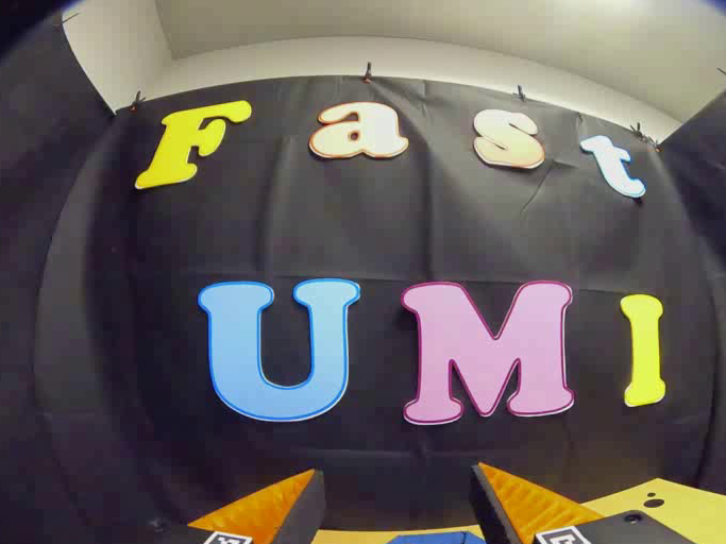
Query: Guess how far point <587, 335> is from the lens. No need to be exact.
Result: Approx. 61 centimetres
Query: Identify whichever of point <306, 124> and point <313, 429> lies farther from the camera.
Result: Point <306, 124>
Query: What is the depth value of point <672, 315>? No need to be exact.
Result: Approx. 60 centimetres
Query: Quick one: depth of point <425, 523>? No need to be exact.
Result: Approx. 55 centimetres
